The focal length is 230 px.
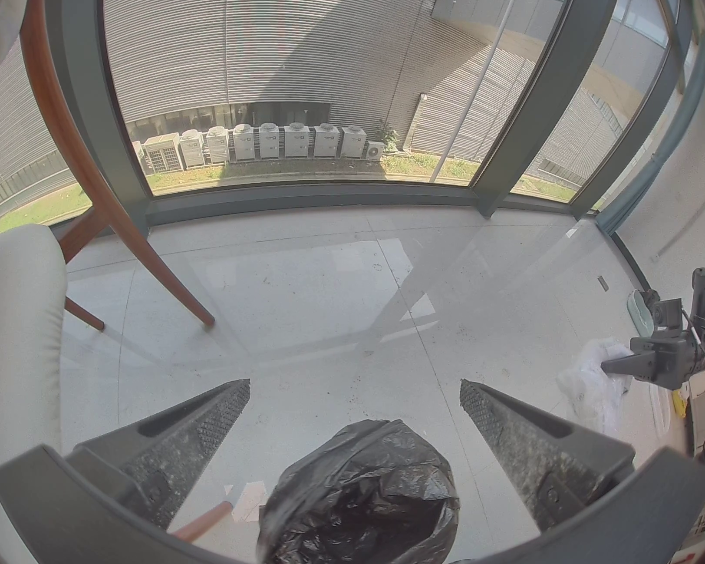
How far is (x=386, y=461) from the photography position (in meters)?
0.210

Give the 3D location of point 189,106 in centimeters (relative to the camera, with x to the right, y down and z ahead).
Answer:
(-42.2, -45.2, 39.3)

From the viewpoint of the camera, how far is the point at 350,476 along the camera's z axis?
7.65 inches

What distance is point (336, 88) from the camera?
0.477 metres

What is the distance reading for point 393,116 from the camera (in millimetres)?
570

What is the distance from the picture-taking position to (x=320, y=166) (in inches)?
25.62

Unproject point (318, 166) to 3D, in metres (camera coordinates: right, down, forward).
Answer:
(-0.105, -0.362, 0.650)

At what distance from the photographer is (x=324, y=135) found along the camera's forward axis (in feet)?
1.851

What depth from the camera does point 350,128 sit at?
57.0 centimetres

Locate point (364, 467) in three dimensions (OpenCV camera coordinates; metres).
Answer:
(0.014, 0.202, 0.203)

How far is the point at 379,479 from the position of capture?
198 millimetres

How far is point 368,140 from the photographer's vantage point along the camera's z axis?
615 mm
